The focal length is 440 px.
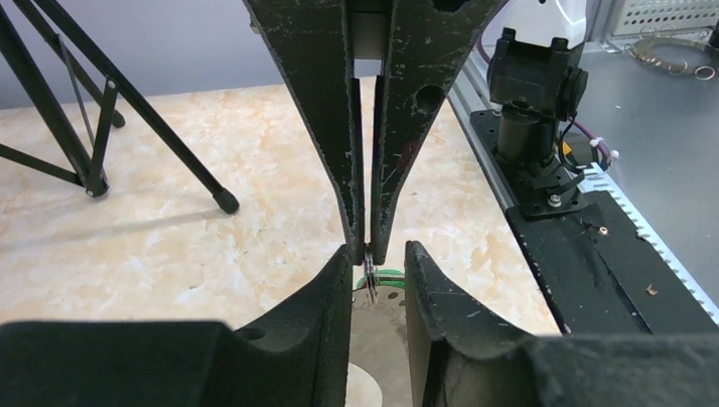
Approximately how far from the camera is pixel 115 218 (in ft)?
1.549

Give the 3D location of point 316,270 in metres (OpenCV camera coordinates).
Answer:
(-0.039, 0.061, 0.403)

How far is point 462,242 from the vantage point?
0.417 meters

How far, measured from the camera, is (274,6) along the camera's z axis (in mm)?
84

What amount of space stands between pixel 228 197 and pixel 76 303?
16.1 cm

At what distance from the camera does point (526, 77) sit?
39.4cm

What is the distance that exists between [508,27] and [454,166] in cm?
16.4

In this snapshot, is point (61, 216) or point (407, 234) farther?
point (61, 216)

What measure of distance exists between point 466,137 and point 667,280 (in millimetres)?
269

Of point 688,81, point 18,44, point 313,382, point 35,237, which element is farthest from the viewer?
point 688,81

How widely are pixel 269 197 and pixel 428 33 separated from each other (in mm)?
408

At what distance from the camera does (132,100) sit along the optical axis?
15.32 inches

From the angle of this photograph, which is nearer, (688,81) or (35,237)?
(35,237)

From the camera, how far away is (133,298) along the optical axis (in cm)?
39.2

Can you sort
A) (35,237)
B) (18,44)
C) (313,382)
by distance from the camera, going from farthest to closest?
(35,237)
(18,44)
(313,382)

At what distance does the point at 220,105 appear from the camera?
63.8cm

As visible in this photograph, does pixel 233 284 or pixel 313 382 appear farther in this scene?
pixel 233 284

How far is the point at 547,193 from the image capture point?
17.52 inches

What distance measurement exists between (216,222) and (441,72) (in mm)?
397

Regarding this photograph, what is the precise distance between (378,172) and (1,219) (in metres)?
0.525

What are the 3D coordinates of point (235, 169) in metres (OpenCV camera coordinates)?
(-0.147, -0.040, 0.522)

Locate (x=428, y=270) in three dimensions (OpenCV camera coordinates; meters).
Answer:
(0.019, 0.018, 0.118)

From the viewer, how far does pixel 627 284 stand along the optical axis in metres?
0.360
